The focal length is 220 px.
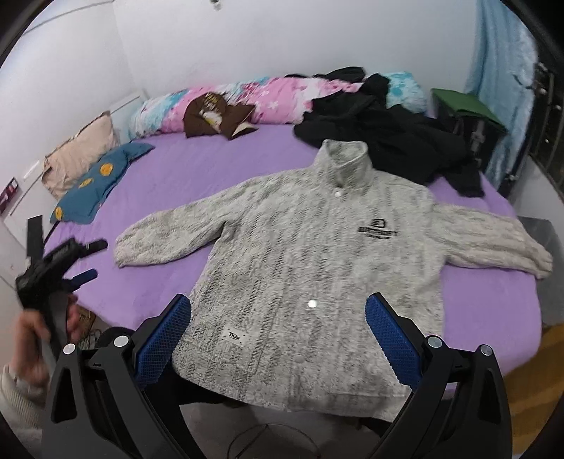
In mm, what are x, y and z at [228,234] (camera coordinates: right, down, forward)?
(-123, -3, 525)

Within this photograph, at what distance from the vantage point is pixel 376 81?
2.554 feet

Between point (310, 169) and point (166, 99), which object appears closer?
point (310, 169)

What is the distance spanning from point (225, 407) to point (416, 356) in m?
0.875

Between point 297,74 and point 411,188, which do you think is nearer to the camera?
point 411,188

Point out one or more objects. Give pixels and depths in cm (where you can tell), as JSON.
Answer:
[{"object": "jacket", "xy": [317, 265], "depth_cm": 44.1}, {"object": "light blue curtain", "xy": [501, 71]}, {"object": "purple bed", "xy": [183, 166], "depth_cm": 86.4}]

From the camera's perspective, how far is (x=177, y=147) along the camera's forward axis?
101.6cm

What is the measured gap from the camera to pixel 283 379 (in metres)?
0.340

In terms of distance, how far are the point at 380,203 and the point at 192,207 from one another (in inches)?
21.70

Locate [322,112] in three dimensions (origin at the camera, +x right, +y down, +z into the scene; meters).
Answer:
(0.196, -0.551, 0.849)

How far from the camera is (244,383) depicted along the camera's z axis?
35.0 cm

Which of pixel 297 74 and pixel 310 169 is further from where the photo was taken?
pixel 297 74

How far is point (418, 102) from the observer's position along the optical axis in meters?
0.730

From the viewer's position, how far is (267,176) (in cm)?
67.8

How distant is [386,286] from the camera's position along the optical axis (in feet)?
1.264

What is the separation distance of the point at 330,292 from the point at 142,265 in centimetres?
50.8

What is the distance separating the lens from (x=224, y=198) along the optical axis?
2.124 feet

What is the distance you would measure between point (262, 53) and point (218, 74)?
1.156 ft
